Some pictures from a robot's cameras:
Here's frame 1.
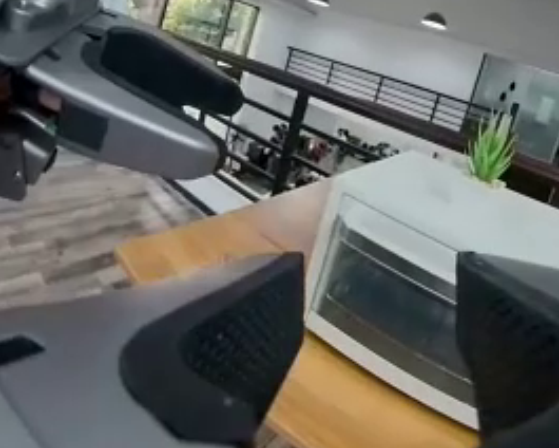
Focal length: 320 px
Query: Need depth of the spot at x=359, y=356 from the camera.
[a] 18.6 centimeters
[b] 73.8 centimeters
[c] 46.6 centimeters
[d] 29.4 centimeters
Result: [c] 46.6 centimeters
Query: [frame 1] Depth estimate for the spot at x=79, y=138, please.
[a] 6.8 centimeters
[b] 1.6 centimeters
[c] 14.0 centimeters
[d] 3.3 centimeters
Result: [c] 14.0 centimeters
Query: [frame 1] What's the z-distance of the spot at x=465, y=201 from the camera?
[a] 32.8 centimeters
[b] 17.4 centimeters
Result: [a] 32.8 centimeters
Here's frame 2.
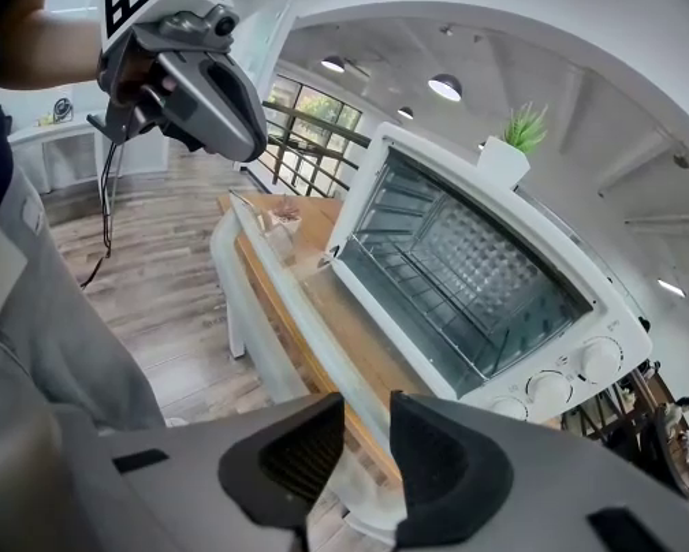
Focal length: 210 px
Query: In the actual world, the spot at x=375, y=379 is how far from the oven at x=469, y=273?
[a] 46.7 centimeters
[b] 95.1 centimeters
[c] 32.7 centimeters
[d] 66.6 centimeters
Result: [c] 32.7 centimeters
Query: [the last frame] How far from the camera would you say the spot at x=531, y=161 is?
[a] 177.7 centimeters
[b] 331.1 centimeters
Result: [b] 331.1 centimeters
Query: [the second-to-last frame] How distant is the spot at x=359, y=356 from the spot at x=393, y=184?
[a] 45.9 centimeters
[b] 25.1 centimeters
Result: [b] 25.1 centimeters
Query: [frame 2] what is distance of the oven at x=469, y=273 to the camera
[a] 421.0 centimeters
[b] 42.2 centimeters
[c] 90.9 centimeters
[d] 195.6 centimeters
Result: [b] 42.2 centimeters
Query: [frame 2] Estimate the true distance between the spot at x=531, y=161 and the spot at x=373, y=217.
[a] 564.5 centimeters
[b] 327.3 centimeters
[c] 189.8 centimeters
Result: [a] 564.5 centimeters
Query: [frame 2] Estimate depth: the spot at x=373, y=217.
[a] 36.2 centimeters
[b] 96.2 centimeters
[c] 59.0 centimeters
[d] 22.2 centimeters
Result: [a] 36.2 centimeters
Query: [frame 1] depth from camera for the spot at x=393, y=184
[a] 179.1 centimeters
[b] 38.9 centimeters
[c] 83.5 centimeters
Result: [b] 38.9 centimeters
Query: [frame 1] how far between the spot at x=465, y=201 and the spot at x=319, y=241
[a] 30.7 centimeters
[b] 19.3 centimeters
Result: [b] 19.3 centimeters
